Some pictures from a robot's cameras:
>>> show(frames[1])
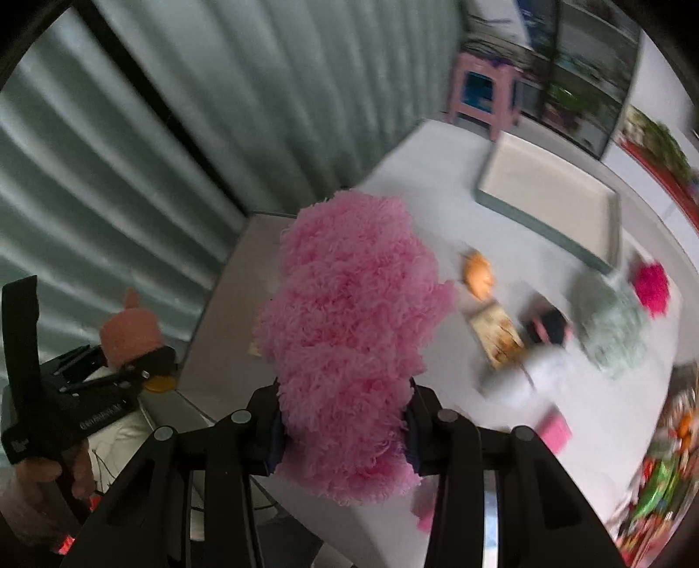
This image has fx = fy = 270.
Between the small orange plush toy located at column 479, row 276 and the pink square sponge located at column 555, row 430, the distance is 23.6 cm.
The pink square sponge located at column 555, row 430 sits 23.1 cm from the camera.
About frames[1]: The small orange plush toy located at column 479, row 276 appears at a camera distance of 31.3 cm.
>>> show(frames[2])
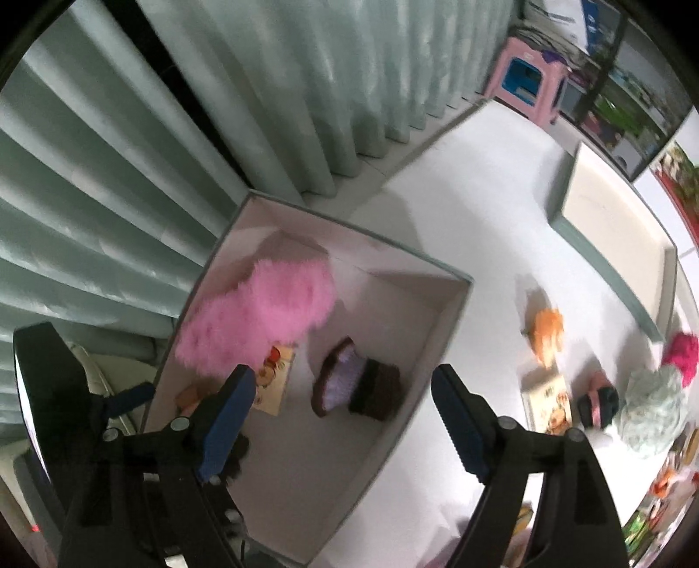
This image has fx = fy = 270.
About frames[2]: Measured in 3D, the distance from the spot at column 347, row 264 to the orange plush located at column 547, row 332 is 22.3 cm.
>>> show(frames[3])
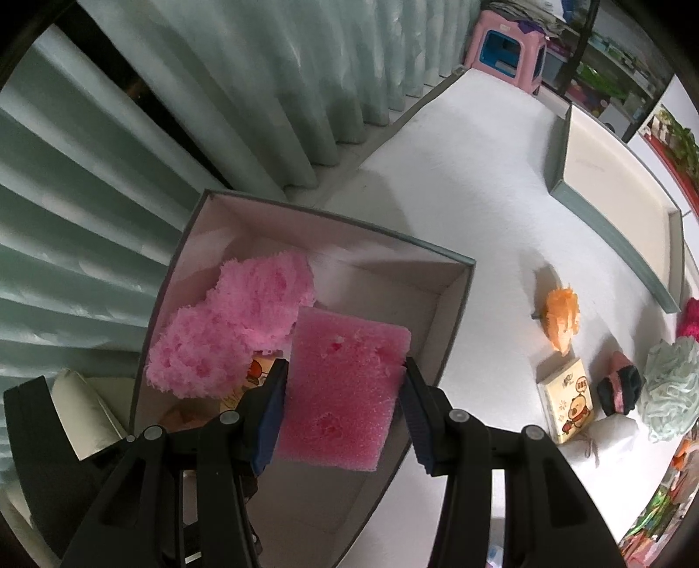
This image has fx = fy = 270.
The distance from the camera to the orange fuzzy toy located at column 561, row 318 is 17.6 cm.
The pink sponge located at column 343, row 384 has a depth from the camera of 10.1 cm.
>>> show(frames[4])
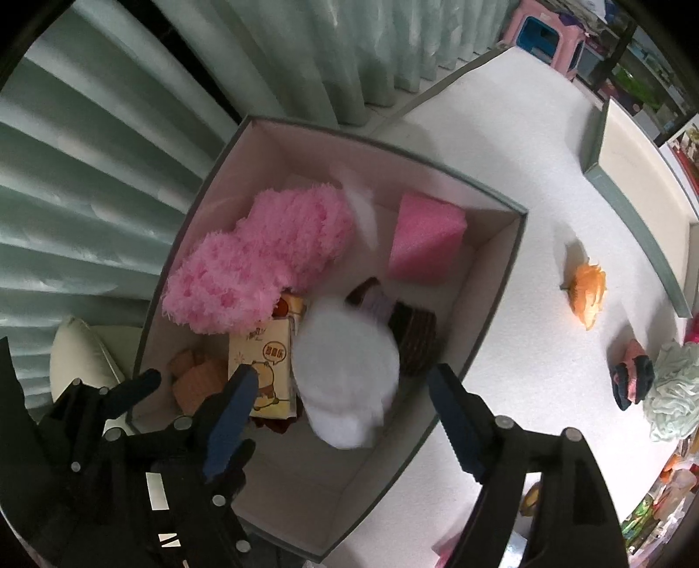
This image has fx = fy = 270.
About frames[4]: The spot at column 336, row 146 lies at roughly 16.0 cm from the camera.
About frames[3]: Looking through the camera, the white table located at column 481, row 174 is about 24.8 cm away.
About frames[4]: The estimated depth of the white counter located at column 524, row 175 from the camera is 21.0 cm.
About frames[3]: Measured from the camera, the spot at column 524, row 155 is 24.3 cm away.
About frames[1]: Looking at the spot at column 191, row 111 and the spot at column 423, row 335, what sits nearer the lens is the spot at column 423, row 335.
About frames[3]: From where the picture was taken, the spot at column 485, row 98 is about 26.5 cm away.
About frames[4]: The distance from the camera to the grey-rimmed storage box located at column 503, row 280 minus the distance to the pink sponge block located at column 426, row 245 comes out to -5.1 cm.
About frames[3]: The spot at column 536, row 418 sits 19.3 cm from the camera.
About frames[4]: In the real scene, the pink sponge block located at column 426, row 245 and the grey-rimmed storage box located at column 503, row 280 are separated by 6.4 cm, point to point.
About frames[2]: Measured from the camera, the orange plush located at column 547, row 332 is 20.8 cm away.
